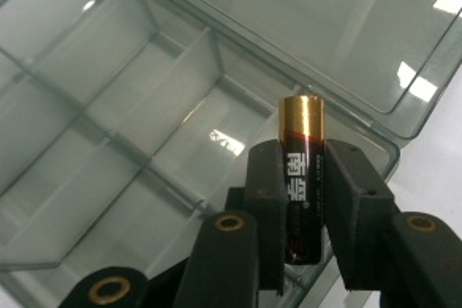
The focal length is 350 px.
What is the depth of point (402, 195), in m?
0.170
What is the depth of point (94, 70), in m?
0.175
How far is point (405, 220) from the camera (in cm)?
7.0
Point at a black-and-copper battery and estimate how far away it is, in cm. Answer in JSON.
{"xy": [301, 108], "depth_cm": 10.3}
